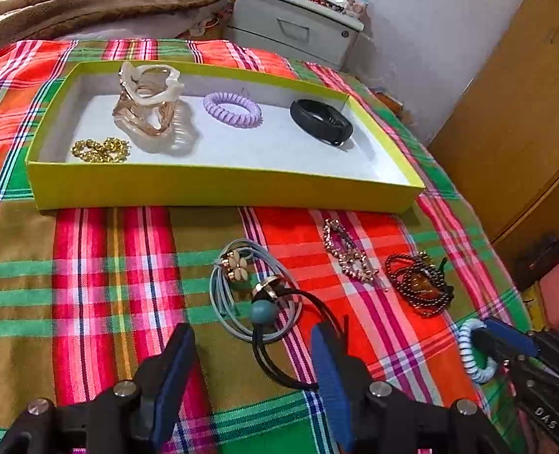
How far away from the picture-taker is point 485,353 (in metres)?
0.18

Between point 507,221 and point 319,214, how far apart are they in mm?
903

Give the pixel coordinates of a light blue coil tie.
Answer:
(471, 357)

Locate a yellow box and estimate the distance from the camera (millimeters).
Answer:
[226, 188], 169 millimeters

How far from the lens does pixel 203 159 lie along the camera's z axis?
202 millimetres

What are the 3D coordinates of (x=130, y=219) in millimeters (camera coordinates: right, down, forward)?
(-83, -5, 156)

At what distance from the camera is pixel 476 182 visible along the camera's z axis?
975 mm

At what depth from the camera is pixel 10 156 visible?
14.6 centimetres

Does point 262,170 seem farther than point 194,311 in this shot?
Yes

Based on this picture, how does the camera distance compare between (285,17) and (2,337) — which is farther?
(285,17)

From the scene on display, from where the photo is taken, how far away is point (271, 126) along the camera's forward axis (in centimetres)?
26.4

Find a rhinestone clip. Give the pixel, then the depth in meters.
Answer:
(346, 252), 0.201 meters

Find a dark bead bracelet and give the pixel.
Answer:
[419, 279]

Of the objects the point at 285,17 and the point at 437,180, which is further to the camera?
the point at 285,17

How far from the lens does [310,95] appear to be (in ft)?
0.99

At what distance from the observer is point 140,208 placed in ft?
0.53

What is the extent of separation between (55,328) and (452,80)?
62.99 inches

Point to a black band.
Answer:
[320, 122]

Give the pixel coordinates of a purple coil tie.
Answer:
(232,109)

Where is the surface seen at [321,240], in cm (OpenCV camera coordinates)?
(2.8, 0.8, 19.9)

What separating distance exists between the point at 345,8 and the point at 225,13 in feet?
1.35

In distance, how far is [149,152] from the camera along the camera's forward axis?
0.615 feet
